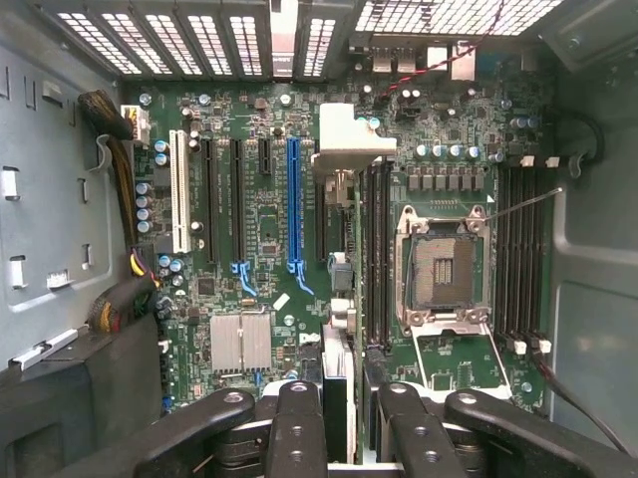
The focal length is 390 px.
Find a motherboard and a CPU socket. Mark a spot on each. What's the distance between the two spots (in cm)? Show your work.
Motherboard: at (251, 236), depth ~ 29.4 cm
CPU socket: at (442, 253), depth ~ 30.5 cm
Offset across the image ~ 14.7 cm
Depth offset = 30.5 - 29.4 = 1.1 cm
Straight-line distance = sqrt(offset across the image**2 + depth offset**2) = sqrt(14.7**2 + 1.1**2) = 14.7 cm
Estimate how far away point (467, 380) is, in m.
0.32
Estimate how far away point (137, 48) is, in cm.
22.6
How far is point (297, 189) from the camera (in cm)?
29.1
